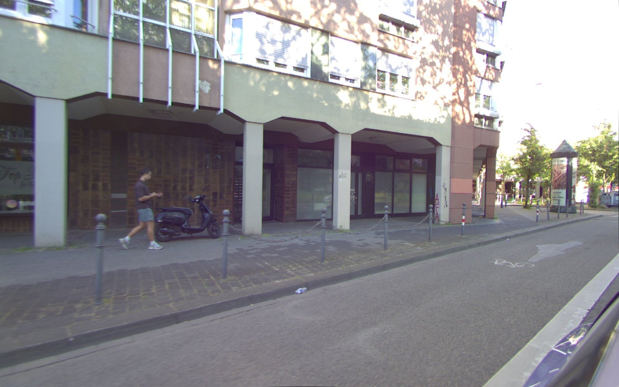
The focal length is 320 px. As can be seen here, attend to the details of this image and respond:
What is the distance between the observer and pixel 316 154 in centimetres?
1652

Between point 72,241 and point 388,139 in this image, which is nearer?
point 72,241

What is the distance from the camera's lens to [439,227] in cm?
1170

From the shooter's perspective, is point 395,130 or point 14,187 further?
point 395,130

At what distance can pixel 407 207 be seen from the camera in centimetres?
1583

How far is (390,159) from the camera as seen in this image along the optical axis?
60.9ft

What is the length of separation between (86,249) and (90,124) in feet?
13.9

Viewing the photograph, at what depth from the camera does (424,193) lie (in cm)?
1642

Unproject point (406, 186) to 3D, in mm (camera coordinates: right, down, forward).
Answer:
(4980, -166, 15796)

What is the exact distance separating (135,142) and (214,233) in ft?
12.8

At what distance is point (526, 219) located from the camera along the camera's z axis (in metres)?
15.6

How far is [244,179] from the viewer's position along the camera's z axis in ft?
29.9

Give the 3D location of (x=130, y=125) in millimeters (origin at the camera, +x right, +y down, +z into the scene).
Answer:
(-5302, -1866, 9715)

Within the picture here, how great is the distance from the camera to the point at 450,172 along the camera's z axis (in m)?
13.2

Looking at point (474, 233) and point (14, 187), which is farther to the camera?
point (474, 233)

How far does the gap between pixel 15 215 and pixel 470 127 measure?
15.9 meters

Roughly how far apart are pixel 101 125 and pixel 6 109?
210 cm

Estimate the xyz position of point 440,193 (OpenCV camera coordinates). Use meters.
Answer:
(5.49, 0.16, 13.01)

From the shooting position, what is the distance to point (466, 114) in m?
13.3

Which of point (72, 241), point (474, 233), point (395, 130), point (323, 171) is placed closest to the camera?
point (72, 241)

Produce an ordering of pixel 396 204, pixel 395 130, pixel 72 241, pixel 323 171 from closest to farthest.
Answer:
pixel 72 241 → pixel 395 130 → pixel 323 171 → pixel 396 204

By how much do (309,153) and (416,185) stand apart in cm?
561

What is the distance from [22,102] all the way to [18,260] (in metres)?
4.99
